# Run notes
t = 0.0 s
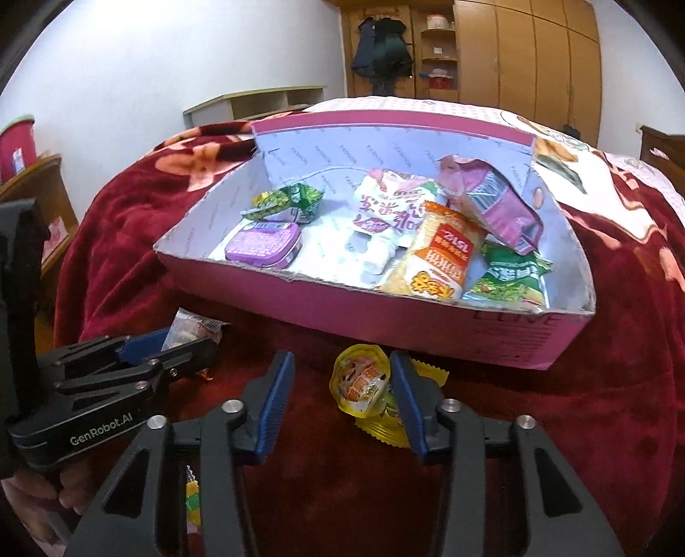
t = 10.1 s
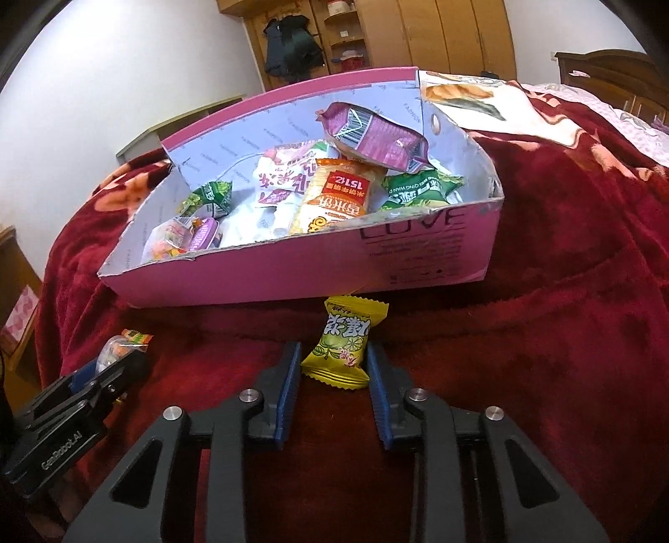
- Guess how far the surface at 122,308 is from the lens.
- about 177 millimeters
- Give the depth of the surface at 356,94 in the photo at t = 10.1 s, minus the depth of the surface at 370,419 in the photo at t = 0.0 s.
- 69 millimeters
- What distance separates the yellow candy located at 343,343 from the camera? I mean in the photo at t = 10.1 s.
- about 109 millimeters
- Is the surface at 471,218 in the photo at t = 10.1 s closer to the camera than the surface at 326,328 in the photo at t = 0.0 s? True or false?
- true
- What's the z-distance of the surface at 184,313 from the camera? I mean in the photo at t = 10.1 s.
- about 161 millimeters
